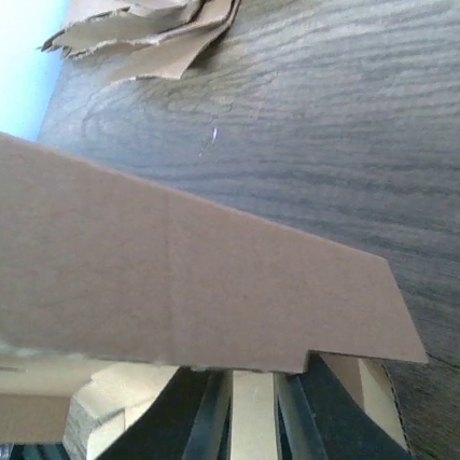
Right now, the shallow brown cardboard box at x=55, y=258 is 52 millimetres from the gripper tips.
